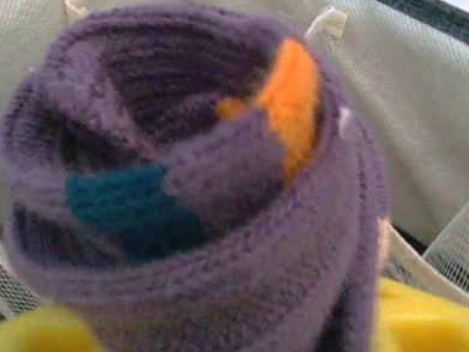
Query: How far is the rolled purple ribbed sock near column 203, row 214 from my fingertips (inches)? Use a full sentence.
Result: Right now, the rolled purple ribbed sock near column 203, row 214 is 1.9 inches from the gripper tips.
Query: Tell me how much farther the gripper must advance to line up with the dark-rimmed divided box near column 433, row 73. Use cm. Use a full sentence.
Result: Along where the gripper points, the separation between its tips and the dark-rimmed divided box near column 433, row 73 is 7.7 centimeters.
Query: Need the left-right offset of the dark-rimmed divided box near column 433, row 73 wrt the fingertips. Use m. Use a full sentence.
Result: The off-center distance of the dark-rimmed divided box near column 433, row 73 from the gripper centerline is 0.061 meters to the right.
